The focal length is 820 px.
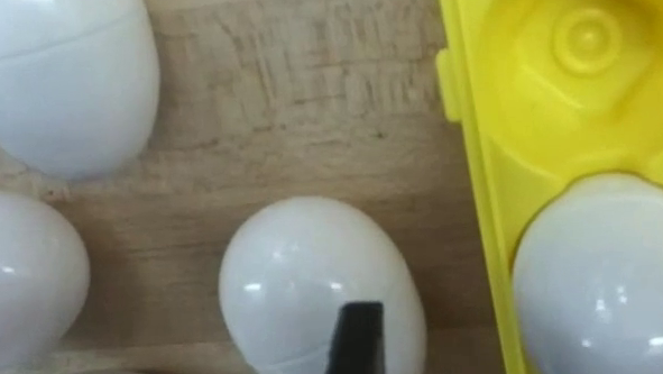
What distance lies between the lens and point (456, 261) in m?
0.216

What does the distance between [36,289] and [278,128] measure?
0.236ft

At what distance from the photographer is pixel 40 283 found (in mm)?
216

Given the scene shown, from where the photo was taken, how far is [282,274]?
7.36 inches

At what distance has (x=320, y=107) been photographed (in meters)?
0.211

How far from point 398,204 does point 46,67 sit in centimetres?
8.7

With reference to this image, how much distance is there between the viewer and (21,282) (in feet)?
0.701

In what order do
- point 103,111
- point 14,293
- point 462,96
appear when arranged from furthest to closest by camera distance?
point 14,293 > point 103,111 > point 462,96

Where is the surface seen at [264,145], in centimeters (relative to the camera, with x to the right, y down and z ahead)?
(-1.7, -1.0, 21.9)

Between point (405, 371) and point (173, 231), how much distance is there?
8.0 cm

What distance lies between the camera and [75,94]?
0.186 meters

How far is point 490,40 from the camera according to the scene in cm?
17.0

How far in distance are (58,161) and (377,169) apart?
0.243 ft

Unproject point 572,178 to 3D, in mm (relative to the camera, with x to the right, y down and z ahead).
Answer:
(53, -2, 175)

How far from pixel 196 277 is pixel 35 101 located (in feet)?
0.239

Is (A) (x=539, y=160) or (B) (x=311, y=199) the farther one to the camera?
(B) (x=311, y=199)

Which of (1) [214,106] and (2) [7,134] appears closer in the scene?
(2) [7,134]

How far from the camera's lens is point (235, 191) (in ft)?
0.741

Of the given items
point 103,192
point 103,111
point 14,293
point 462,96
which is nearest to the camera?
point 462,96

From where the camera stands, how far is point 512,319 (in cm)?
18.1

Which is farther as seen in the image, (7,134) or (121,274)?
(121,274)

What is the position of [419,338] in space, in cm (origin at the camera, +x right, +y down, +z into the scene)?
(2.1, 3.7, 19.7)

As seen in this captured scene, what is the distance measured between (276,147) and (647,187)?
0.096m
